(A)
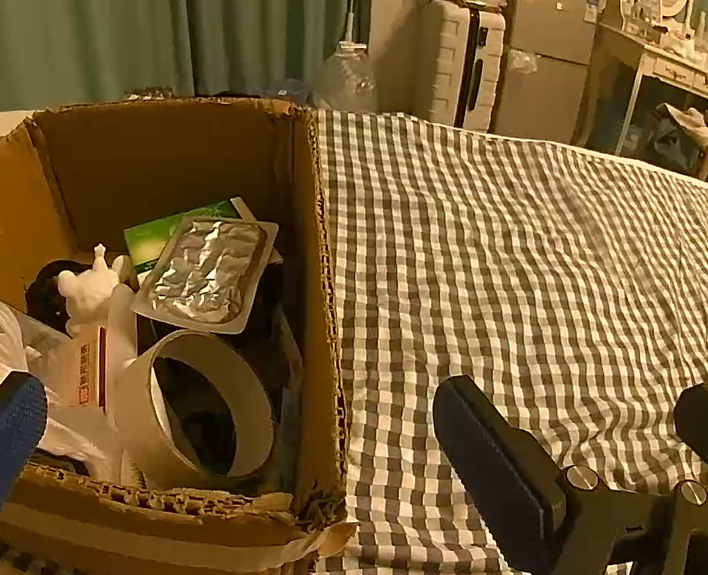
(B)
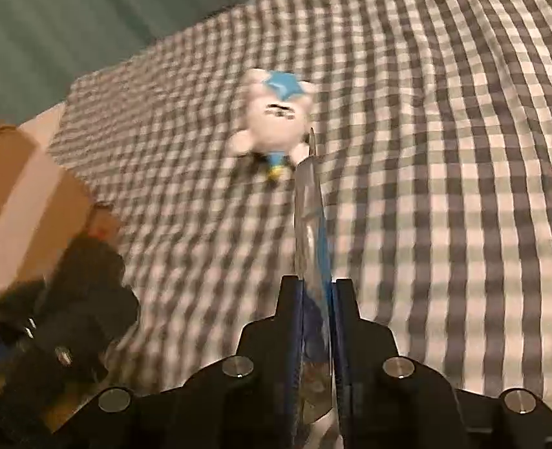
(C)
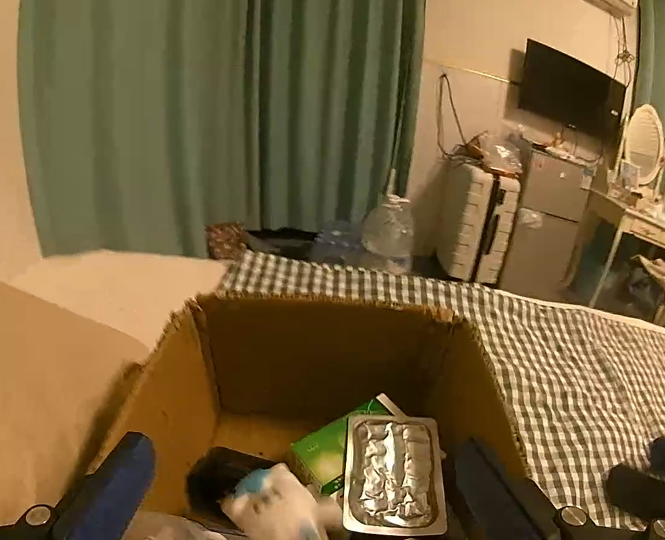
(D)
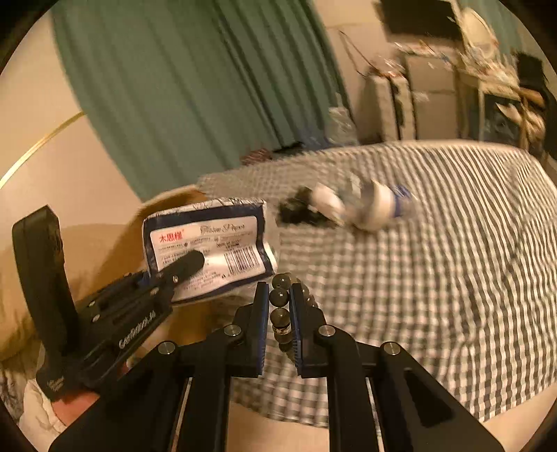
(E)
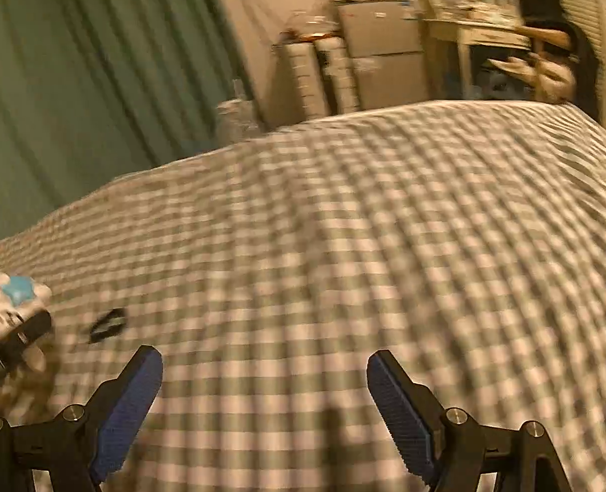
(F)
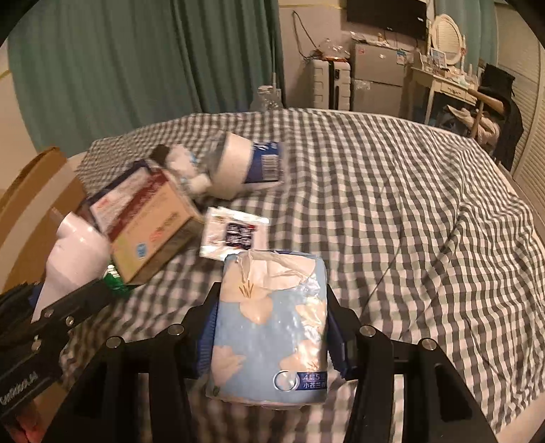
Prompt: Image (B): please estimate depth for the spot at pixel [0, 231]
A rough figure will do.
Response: 0.23 meters

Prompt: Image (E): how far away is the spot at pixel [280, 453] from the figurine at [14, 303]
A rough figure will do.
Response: 0.20 meters

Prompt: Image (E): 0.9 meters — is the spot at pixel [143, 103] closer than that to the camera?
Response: No

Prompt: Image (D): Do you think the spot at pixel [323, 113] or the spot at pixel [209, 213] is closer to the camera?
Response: The spot at pixel [209, 213]

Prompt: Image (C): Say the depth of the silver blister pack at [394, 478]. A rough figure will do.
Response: 0.20 meters

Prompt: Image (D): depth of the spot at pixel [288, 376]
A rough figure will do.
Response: 0.22 meters

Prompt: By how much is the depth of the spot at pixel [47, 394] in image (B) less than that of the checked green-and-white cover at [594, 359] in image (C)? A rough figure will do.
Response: 0.35 meters

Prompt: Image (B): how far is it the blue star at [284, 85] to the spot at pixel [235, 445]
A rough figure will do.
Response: 0.24 meters

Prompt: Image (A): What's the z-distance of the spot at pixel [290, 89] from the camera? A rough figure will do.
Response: 1.71 meters

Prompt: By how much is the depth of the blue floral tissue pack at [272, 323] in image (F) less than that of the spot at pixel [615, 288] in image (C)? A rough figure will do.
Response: 1.48 meters

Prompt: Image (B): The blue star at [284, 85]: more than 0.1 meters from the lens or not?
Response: Yes

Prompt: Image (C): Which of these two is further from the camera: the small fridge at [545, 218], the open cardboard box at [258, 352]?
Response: The small fridge

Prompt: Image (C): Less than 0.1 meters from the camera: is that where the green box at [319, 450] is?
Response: No

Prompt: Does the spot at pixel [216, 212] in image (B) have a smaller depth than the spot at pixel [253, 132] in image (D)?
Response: Yes

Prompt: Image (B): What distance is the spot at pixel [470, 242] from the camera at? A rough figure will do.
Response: 0.18 meters

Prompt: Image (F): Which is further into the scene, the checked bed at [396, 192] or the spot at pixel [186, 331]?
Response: The checked bed at [396, 192]

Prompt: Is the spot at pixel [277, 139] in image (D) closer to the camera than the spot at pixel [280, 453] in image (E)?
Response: No

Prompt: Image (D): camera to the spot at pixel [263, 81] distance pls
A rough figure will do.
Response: 1.65 meters

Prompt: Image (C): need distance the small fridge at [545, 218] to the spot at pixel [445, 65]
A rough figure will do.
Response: 0.92 meters

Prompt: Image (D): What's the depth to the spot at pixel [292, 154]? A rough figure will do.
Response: 1.89 meters

